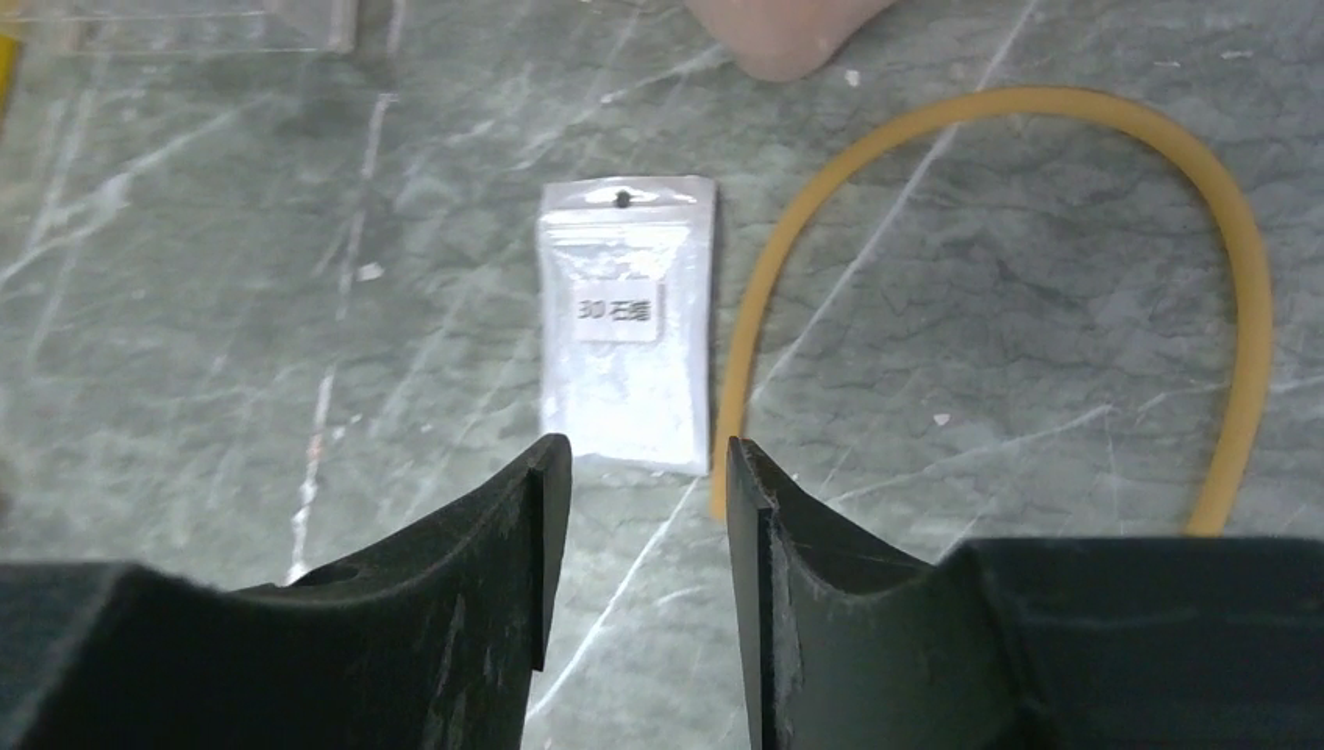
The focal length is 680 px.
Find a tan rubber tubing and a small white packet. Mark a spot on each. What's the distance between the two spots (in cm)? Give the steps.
Tan rubber tubing: pixel (1096, 108), depth ≈ 19.3 cm
Small white packet: pixel (622, 225), depth ≈ 22.1 cm
Difference in the image plane ≈ 14.1 cm
Depth difference = 22.1 − 19.3 = 2.8 cm
Straight-line distance = √(difference in the image plane² + depth difference²) = √(14.1² + 2.8²) = 14.4 cm
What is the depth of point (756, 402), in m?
0.217
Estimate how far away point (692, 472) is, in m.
0.219
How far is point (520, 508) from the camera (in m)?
0.103
